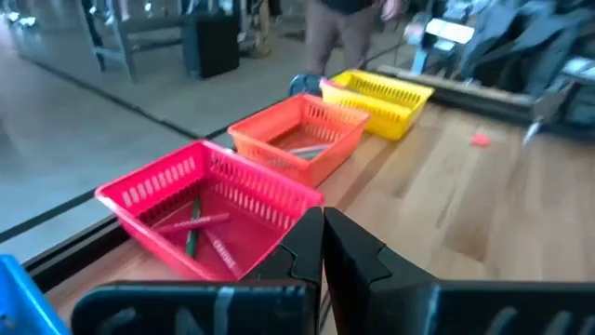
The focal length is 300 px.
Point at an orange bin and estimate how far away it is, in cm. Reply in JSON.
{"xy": [302, 122], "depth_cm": 45.2}
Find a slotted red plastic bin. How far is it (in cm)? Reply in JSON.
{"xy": [203, 172], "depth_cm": 32.2}
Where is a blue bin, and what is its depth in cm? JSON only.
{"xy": [32, 319], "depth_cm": 17.4}
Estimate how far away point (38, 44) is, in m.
3.915
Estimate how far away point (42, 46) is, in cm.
382.5
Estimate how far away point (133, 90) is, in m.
2.882
